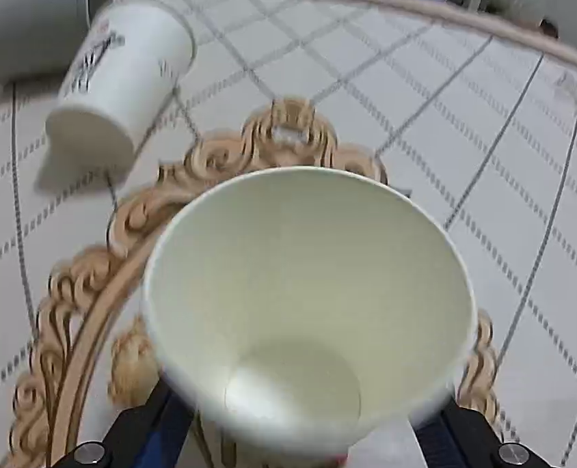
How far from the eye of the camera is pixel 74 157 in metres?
0.222

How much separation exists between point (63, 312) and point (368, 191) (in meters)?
0.149

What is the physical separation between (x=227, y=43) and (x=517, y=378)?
12.07 inches

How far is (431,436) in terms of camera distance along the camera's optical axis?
3.36 inches

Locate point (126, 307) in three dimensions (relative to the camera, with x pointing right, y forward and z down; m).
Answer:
(-0.073, 0.177, 0.032)

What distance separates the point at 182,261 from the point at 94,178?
15.7cm

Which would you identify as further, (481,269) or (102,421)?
(481,269)

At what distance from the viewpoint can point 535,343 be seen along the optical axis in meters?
0.181

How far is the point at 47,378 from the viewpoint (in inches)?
6.04

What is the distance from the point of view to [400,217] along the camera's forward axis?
10.2 centimetres

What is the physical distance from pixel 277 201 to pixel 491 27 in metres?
0.438

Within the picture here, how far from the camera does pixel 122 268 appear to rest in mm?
188

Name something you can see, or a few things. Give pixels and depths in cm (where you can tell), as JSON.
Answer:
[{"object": "grey cup", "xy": [36, 24], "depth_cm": 22.8}, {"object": "white paper cup", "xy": [303, 276]}]

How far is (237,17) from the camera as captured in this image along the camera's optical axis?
34.2 cm

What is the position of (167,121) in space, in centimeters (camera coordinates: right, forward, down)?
(-7.6, 25.0, -7.1)

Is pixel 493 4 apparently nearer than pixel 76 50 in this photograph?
No

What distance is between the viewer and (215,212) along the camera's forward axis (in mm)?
99

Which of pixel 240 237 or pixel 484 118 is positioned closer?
pixel 240 237
